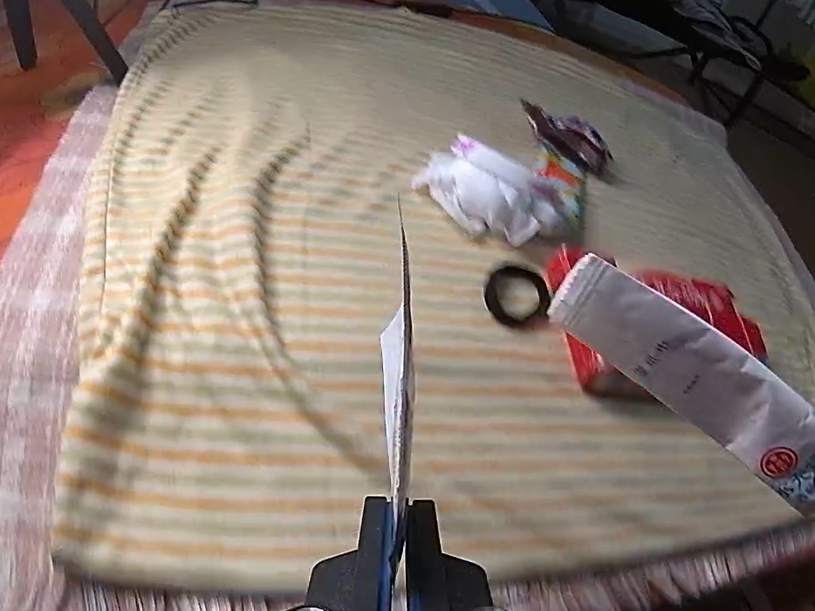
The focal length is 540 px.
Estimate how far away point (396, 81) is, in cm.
35.5
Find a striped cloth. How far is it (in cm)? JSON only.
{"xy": [263, 147], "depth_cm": 28.1}
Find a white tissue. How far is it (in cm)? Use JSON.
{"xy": [482, 188], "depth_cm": 27.2}
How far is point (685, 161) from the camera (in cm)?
43.1
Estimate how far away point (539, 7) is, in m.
1.187
